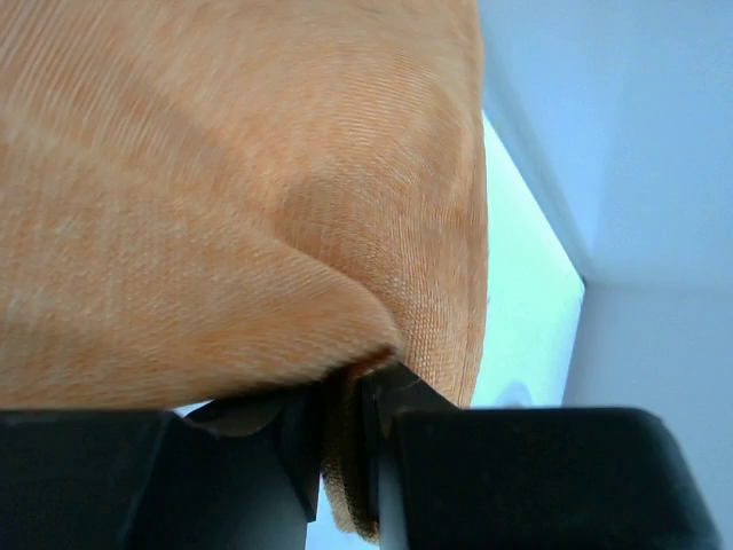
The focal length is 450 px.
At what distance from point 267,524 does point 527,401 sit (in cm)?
56.8

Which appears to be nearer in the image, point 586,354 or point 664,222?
point 664,222

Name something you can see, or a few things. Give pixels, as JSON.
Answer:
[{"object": "cloth", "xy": [230, 185]}]

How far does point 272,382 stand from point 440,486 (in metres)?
0.065

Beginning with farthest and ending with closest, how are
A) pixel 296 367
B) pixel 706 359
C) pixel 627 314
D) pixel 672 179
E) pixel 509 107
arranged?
pixel 627 314 → pixel 706 359 → pixel 672 179 → pixel 509 107 → pixel 296 367

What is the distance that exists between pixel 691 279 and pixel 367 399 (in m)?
0.774

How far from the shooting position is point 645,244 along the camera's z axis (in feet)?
2.123

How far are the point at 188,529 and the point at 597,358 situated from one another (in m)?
0.804

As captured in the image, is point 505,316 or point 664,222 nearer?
point 505,316

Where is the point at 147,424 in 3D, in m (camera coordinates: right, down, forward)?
(-0.016, 0.011, 0.033)

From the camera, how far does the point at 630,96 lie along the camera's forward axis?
392 mm

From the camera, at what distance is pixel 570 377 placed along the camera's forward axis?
29.20 inches

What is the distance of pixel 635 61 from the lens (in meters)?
0.355

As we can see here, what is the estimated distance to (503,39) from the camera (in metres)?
0.375

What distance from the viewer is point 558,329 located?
0.659m

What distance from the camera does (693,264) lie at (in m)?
0.652

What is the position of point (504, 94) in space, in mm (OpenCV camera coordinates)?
(130, -180, 430)

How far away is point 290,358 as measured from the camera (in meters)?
0.094
